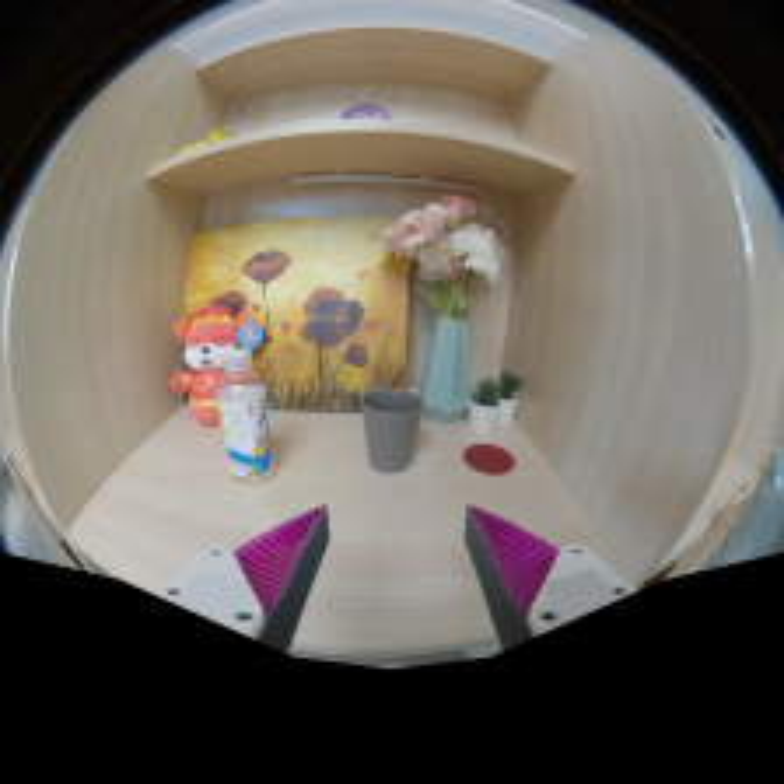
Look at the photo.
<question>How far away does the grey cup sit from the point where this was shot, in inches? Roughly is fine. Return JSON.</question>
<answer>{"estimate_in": 16}</answer>
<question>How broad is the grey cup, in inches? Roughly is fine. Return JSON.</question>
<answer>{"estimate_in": 3}</answer>
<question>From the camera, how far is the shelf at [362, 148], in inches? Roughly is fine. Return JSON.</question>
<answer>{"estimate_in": 15}</answer>
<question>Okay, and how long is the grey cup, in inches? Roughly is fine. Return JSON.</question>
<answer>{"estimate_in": 5}</answer>
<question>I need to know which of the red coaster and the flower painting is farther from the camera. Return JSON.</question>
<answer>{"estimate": "flower painting"}</answer>
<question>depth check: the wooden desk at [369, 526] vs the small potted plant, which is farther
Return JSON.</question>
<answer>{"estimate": "small potted plant"}</answer>
